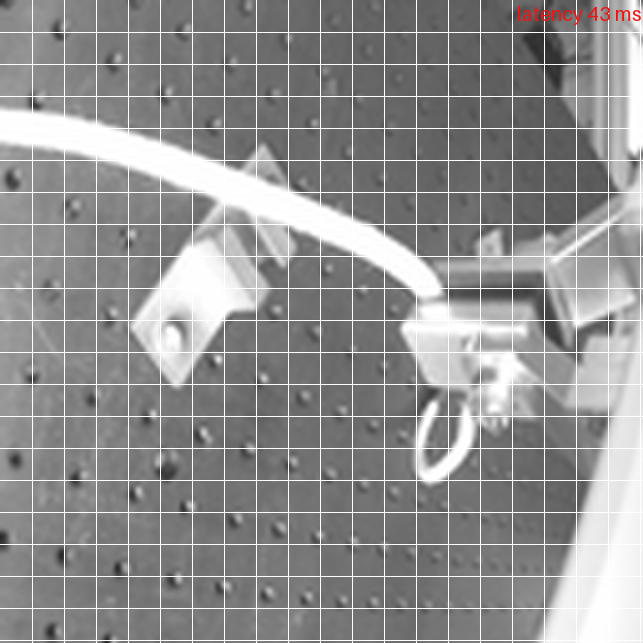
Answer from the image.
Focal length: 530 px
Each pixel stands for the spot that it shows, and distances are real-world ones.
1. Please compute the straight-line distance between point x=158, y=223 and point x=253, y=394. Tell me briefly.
About 72 mm, straight-line.
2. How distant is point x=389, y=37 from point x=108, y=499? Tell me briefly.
Looks like 241 mm.
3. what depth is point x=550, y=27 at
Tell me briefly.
Roughly 1110 mm.
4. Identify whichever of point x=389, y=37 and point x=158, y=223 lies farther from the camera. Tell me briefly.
Point x=389, y=37 is more distant.
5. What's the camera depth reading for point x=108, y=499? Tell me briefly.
Point x=108, y=499 sits about 195 mm away.
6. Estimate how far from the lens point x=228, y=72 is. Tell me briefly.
230 mm or so.
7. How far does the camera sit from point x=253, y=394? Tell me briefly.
238 mm, roughly.
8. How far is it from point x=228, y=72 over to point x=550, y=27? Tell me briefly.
approx 1151 mm
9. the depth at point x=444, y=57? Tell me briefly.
327 mm or so.
